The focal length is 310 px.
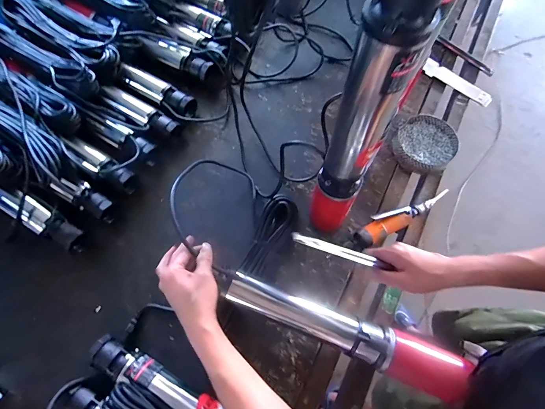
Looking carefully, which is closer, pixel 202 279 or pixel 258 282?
pixel 202 279

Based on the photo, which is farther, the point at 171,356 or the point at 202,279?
the point at 171,356

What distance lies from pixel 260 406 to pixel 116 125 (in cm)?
63.8

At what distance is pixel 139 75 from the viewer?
0.774 metres

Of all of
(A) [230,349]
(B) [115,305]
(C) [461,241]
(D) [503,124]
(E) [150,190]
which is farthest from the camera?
(D) [503,124]

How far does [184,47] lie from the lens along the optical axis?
30.98 inches

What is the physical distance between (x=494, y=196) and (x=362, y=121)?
81.60 inches

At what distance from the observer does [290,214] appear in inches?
25.41

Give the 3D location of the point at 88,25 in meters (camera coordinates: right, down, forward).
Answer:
(-0.477, -0.463, 0.798)

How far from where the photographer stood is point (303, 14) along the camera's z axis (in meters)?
0.952

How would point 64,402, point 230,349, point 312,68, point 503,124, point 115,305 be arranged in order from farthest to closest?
point 503,124 → point 312,68 → point 115,305 → point 64,402 → point 230,349

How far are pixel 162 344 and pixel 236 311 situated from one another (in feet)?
0.496

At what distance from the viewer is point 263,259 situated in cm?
62.9

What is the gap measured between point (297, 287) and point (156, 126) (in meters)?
0.485

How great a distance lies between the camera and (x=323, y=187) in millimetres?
521

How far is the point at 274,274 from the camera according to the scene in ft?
2.056

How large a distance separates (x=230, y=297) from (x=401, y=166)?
0.504m

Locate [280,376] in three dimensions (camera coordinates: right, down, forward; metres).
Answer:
(0.015, 0.316, 0.568)

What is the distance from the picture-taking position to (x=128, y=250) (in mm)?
686

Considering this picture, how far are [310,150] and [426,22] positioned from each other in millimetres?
503

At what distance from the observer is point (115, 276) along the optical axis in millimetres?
664

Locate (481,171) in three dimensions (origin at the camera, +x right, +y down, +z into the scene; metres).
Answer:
(1.358, -0.216, 2.005)

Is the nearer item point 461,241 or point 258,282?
point 258,282
